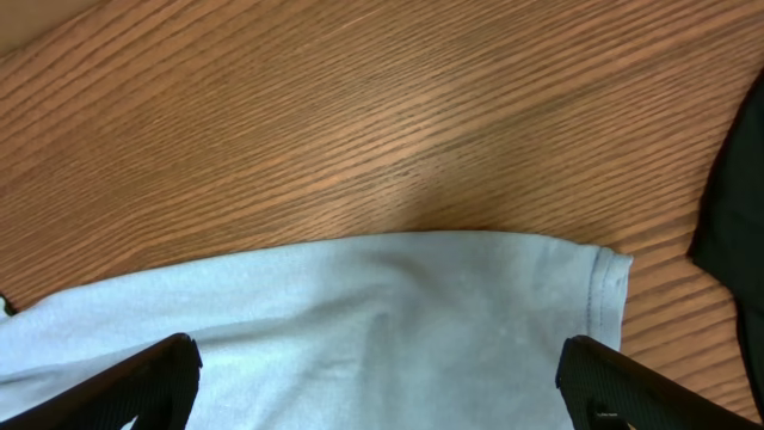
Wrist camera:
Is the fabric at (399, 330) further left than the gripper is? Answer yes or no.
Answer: no
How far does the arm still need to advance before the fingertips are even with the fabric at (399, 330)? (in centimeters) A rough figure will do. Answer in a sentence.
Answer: Moving straight along its axis, the tool tip reaches the level of the fabric at (399, 330) after 10 centimeters.
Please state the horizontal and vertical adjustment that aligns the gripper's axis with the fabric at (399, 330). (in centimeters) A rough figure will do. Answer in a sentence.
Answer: Aligning the claw with the fabric at (399, 330) in the gripper's frame takes 1 centimeter right and 8 centimeters down.
